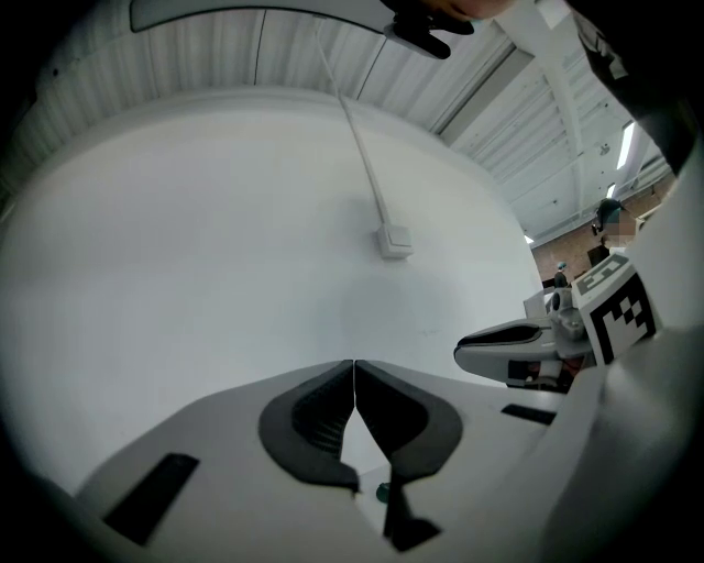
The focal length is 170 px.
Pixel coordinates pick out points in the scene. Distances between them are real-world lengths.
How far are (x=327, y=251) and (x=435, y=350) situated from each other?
0.399 meters

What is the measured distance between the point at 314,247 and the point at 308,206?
12.4 centimetres

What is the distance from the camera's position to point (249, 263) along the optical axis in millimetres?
314

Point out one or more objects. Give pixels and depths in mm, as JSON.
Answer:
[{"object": "small white switch box", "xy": [395, 240], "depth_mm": 419}]

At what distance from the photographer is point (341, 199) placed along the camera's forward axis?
0.450m

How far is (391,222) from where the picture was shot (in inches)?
19.26

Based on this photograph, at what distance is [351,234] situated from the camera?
426mm

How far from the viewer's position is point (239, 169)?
0.360 meters

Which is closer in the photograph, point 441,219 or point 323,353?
point 323,353

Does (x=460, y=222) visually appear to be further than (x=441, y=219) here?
Yes

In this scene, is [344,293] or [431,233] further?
[431,233]

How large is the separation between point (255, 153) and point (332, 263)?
0.434 m

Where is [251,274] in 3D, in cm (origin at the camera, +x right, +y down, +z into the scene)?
(-21.1, -1.3, 31.1)

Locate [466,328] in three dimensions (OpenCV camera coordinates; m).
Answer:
(0.391, 0.166, 0.499)

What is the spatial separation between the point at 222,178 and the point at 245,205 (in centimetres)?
12.7

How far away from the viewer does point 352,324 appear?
36.1 cm

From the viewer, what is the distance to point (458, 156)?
3.426 feet

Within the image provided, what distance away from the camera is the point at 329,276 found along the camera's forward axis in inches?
14.66
